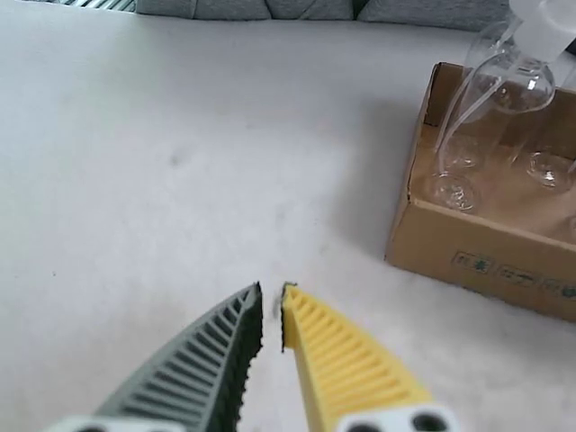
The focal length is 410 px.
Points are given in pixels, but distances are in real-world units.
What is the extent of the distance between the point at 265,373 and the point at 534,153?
0.946ft

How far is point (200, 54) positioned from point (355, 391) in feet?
1.481

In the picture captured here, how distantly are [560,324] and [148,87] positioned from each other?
410mm

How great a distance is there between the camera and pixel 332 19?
0.514m

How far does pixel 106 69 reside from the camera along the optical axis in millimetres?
440

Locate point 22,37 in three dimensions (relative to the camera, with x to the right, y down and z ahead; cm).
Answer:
(-31.5, -20.8, 47.7)

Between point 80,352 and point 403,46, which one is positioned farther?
point 403,46

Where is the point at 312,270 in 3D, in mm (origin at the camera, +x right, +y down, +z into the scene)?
(16, 39, 281)

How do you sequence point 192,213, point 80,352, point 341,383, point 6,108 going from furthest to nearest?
point 6,108 → point 192,213 → point 80,352 → point 341,383

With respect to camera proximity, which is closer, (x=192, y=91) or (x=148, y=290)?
(x=148, y=290)

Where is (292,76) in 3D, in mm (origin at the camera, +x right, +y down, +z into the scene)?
(3, -148, 440)

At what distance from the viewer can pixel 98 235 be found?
0.297 meters

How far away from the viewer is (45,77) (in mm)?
428

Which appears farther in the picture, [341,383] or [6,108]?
[6,108]

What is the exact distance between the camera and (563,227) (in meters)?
0.304

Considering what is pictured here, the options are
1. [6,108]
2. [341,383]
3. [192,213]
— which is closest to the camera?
[341,383]

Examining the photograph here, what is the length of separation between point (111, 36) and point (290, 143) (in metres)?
0.282

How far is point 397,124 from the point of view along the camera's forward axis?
38.9 centimetres

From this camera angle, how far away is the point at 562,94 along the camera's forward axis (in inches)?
12.50

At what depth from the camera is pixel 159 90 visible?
0.420m

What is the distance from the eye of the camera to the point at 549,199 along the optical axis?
32.1 centimetres

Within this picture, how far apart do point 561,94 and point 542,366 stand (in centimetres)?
20.8

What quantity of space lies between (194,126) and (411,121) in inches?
8.16
